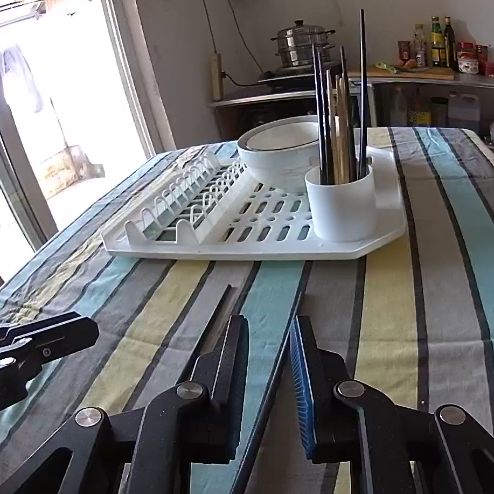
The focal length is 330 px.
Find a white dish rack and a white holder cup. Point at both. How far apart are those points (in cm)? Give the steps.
White dish rack: pixel (213, 213), depth ≈ 40.8 cm
White holder cup: pixel (345, 208), depth ≈ 29.7 cm
Offset in the image plane ≈ 13.7 cm
Depth offset = 40.8 - 29.7 = 11.1 cm
Total distance = √(offset in the image plane² + depth offset²) = √(13.7² + 11.1²) = 17.6 cm
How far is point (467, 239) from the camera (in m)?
0.30
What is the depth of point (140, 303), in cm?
31.6
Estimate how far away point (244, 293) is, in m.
0.30
